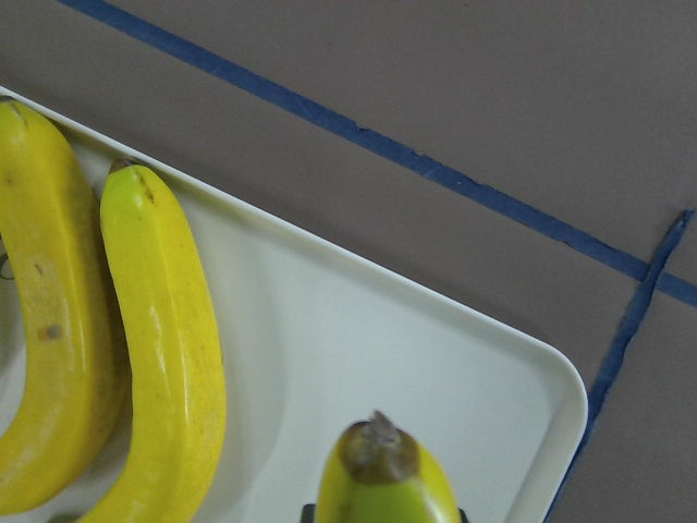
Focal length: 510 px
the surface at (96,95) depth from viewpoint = 25 centimetres
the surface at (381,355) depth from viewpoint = 25 centimetres
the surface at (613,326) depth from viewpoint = 26 centimetres
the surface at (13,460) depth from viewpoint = 22 centimetres
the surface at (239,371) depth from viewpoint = 25 centimetres
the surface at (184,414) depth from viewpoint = 22 centimetres
